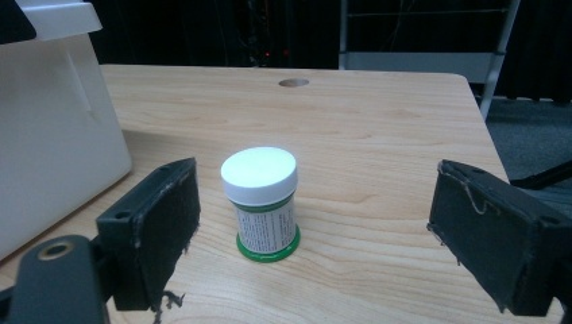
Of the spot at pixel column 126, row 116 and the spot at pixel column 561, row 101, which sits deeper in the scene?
It would be the spot at pixel column 561, row 101.
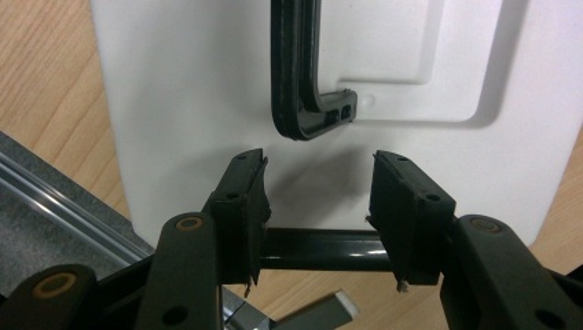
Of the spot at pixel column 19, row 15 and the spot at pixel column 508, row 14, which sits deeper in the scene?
It would be the spot at pixel column 19, row 15.
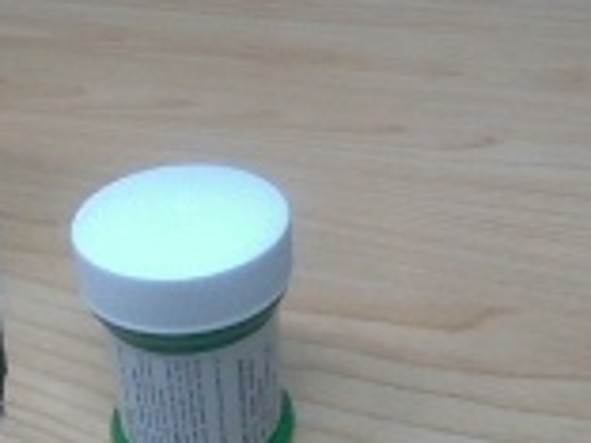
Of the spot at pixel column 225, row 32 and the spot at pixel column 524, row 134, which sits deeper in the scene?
It would be the spot at pixel column 225, row 32.
